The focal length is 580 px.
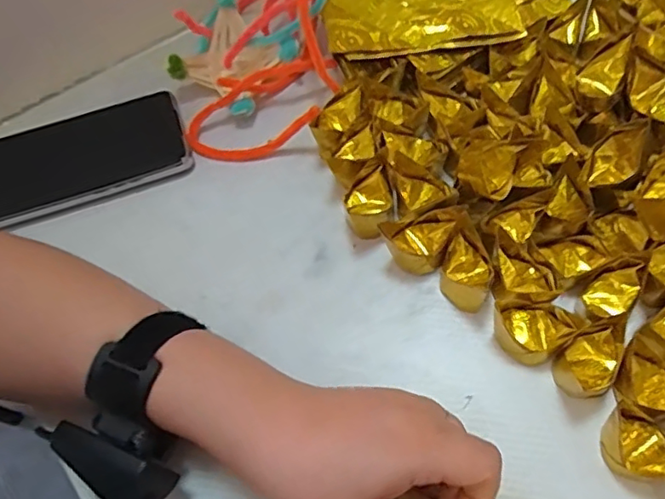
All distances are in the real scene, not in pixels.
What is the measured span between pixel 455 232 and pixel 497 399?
11.3 centimetres

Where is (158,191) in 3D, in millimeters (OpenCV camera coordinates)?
(-130, -43, 461)

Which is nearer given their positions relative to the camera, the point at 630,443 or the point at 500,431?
the point at 630,443

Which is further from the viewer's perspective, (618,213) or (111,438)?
(618,213)

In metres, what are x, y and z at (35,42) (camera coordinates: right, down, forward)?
(-0.228, -0.160, 0.492)

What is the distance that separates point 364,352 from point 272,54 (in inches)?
10.31

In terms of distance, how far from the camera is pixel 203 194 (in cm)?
45.8

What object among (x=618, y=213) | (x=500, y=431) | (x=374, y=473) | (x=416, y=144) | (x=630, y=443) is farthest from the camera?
(x=416, y=144)

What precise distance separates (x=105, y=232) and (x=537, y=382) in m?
0.32

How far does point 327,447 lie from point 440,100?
0.28m

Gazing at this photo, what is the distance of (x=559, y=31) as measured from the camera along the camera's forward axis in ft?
1.53

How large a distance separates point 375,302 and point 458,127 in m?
0.15

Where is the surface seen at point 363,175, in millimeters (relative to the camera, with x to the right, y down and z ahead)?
(23, -52, 416)

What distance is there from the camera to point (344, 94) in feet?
1.48

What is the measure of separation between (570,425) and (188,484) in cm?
23.7

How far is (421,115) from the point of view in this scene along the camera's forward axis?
0.43 meters

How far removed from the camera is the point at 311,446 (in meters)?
0.28

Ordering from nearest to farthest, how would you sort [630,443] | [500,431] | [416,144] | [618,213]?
1. [630,443]
2. [500,431]
3. [618,213]
4. [416,144]

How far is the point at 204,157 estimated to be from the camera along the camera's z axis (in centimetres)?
47.0

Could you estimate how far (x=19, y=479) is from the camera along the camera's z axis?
1095mm

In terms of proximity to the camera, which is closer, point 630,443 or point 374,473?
point 374,473

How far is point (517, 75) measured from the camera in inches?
17.17

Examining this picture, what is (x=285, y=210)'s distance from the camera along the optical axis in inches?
17.33
